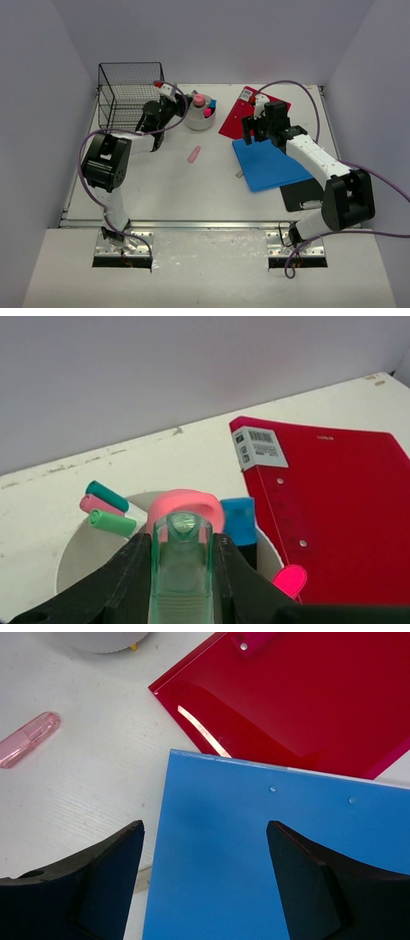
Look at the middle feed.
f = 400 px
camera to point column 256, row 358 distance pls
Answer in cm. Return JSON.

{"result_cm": 51.7}

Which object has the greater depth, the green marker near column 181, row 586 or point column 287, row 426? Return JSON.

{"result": "point column 287, row 426"}

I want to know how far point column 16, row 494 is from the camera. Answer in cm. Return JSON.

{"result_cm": 38.8}

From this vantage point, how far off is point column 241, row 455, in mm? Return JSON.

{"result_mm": 487}

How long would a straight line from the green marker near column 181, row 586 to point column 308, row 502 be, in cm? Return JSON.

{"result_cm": 33.2}

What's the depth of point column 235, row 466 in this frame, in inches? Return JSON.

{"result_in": 18.7}

